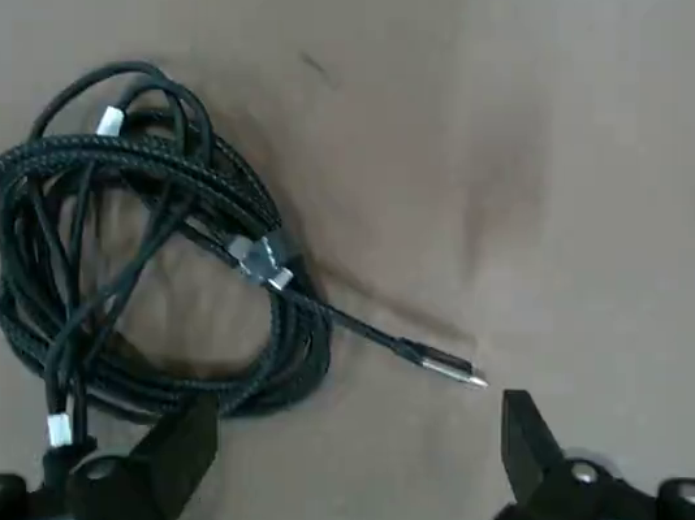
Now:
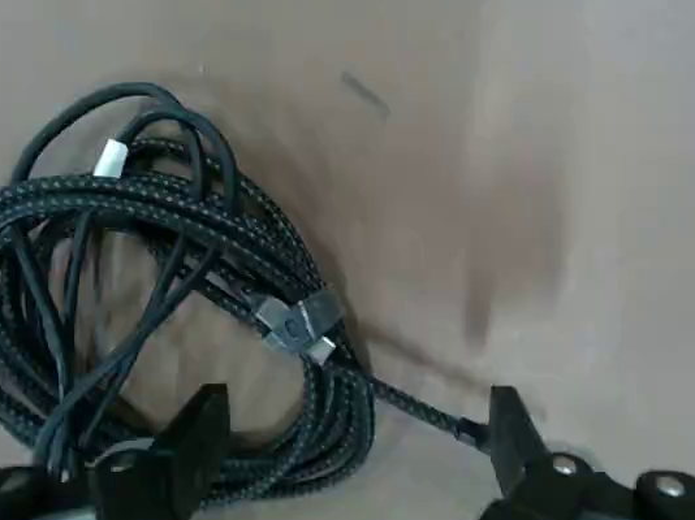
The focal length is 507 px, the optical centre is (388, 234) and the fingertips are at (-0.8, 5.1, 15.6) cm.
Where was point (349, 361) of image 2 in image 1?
[307, 290]
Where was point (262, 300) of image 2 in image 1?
[232, 239]
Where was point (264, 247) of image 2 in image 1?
[234, 192]
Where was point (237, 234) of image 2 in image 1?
[212, 182]
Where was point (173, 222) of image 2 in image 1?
[159, 171]
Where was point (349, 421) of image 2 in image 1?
[309, 345]
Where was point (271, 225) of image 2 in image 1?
[241, 178]
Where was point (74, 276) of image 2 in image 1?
[79, 219]
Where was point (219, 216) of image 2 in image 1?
[196, 166]
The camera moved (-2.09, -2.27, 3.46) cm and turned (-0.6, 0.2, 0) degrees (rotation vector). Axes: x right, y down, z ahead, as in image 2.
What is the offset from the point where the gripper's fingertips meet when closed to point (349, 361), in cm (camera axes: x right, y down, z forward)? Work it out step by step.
Match in image 1: (307, 290)
Lens distortion: small
With the camera's turn undone = (307, 290) rotated by (0.6, -0.2, 0) degrees = (305, 285)
Parallax in y = 285 - 361 = -76 px
Pixels from centre = 285 - 234 = 51 px
Depth = (focal length * move down - pixels from centre * move ahead) / parallax = (507 * (-2.27) - 51 * 3.46) / (-76) = (-1150.89 - 176.46) / (-76) = -1327.35 / (-76) = 17.5 cm
Right of the camera = (x - centre x) * depth / focal length = (349 - 388) * 17.5 / 507 = -1.3 cm
Down from the camera = (y - centre y) * depth / focal length = (361 - 234) * 17.5 / 507 = 4.4 cm
Offset = (right, down, depth) - fingertips = (-1.3, 4.4, 17.5) - (-0.8, 5.1, 15.6) = (-0.5, -0.7, 1.9) cm
Between the fingers? no
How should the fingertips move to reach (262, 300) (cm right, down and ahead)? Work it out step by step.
Match in image 1: (232, 239)
Lens distortion: small
With the camera's turn undone = (232, 239) rotated by (0.6, -0.2, 0) degrees = (230, 234)
Parallax in y = 234 - 300 = -66 px
Pixels from centre = 234 - 234 = 0 px
Depth = (focal length * move down - pixels from centre * move ahead) / parallax = (507 * (-2.27) - 0 * 3.46) / (-66) = (-1150.89 - 0) / (-66) = -1150.89 / (-66) = 17.4 cm
Right of the camera = (x - centre x) * depth / focal length = (262 - 388) * 17.4 / 507 = -4.3 cm
Down from the camera = (y - centre y) * depth / focal length = (300 - 234) * 17.4 / 507 = 2.3 cm
Offset = (right, down, depth) - fingertips = (-4.3, 2.3, 17.4) - (-0.8, 5.1, 15.6) = (-3.5, -2.8, 1.8) cm
Between the fingers? no
